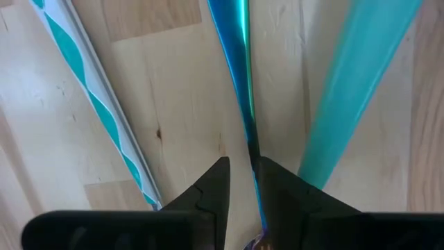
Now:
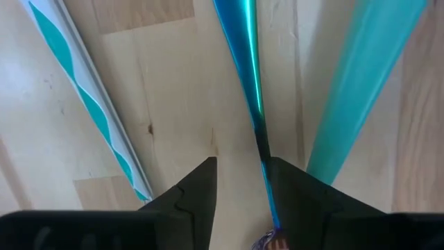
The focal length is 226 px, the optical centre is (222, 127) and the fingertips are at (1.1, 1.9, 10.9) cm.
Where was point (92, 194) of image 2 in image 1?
[102, 199]
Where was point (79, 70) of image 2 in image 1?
[90, 77]
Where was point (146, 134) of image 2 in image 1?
[155, 138]
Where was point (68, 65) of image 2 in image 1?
[80, 72]
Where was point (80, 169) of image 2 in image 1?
[89, 173]
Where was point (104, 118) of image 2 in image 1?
[114, 123]
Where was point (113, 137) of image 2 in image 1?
[122, 141]
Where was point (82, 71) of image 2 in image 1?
[93, 78]
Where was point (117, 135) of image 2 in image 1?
[126, 140]
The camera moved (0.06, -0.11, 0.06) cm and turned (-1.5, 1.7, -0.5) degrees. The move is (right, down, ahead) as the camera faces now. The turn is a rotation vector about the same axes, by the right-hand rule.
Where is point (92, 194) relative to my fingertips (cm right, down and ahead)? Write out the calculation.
In image 1: (102, 199)
Lens distortion: small
Corrected for the turn = (102, 199) rotated by (1.5, -1.7, 0.5) degrees = (94, 193)
Disparity in x = 94 − 92 = 2 px, too small to triangulate
Depth by eye ≈ 13.5 cm
Right of the camera = (x − centre x) × depth ÷ focal length = (92 − 222) × 13.5 ÷ 226 = -7.8 cm
Down from the camera = (y − centre y) × depth ÷ focal length = (194 − 127) × 13.5 ÷ 226 = 4.0 cm
Offset = (right, down, depth) − fingertips = (-7.8, 4.0, 13.5) − (1.1, 1.9, 10.9) = (-8.9, 2.1, 2.6) cm
Would closing now pinch that exact spot? no
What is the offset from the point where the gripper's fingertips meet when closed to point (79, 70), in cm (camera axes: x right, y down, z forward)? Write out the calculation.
In image 1: (90, 77)
Lens distortion: small
Corrected for the turn = (90, 77) rotated by (1.5, -1.7, 0.5) degrees = (80, 69)
Disparity in x = 80 − 79 = 1 px, too small to triangulate
Depth by eye ≈ 10.4 cm
Right of the camera = (x − centre x) × depth ÷ focal length = (79 − 222) × 10.4 ÷ 226 = -6.6 cm
Down from the camera = (y − centre y) × depth ÷ focal length = (70 − 127) × 10.4 ÷ 226 = -2.6 cm
Offset = (right, down, depth) − fingertips = (-6.6, -2.6, 10.4) − (1.1, 1.9, 10.9) = (-7.7, -4.5, -0.5) cm
Would closing now pinch that exact spot? no
